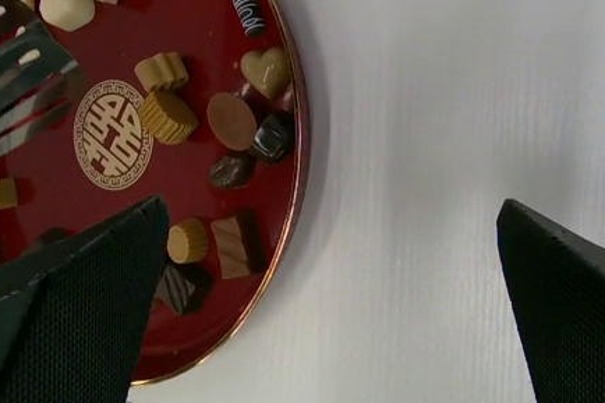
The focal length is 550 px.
1. If one person said the chocolate near (275, 137) is left of the gold emblem near (113, 151) and another said the gold emblem near (113, 151) is left of the chocolate near (275, 137), which claim would be wrong, the second claim or the first claim?
the first claim
2. Which way should the camera pan to push the gold emblem near (113, 151) out of the frame as quickly as possible: left or right?
right
